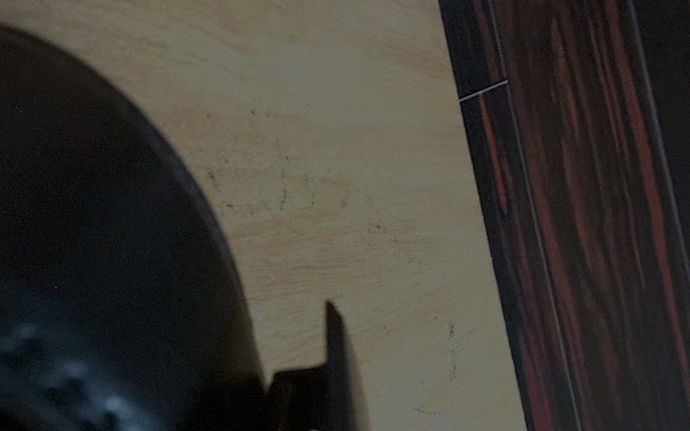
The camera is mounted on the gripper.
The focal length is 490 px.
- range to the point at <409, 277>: 14.5 in.
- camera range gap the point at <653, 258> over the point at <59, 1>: 10.9 in.
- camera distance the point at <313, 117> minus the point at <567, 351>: -7.4 in.
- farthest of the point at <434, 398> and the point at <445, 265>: The point at <445, 265>.
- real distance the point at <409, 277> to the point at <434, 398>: 3.4 in.
